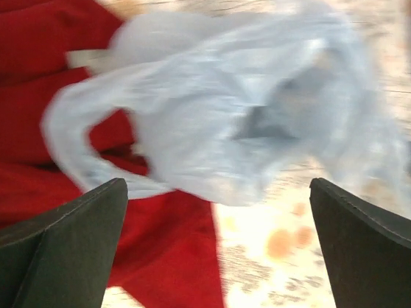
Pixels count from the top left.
<question>Is the bag at [242, 108] positioned less than 50mm from the arm's fingertips? True or false?</question>
<answer>false</answer>
